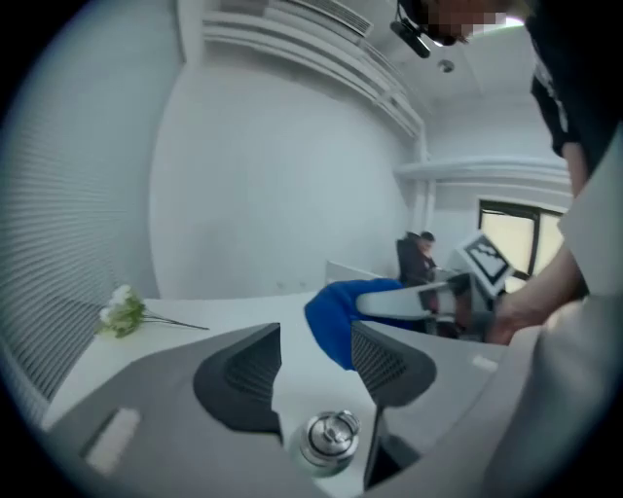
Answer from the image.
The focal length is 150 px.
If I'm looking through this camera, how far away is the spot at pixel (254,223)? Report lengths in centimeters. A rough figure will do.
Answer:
I'd say 116 cm.
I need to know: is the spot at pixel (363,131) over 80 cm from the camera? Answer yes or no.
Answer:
Yes
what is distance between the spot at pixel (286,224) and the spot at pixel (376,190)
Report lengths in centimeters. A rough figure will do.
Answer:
Close to 132 cm.
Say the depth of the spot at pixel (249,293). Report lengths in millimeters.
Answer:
Maybe 1239 mm.
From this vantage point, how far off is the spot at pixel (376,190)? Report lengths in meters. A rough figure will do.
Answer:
Looks like 1.80 m.
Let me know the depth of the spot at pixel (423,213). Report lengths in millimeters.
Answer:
The camera is 1847 mm from the spot at pixel (423,213).
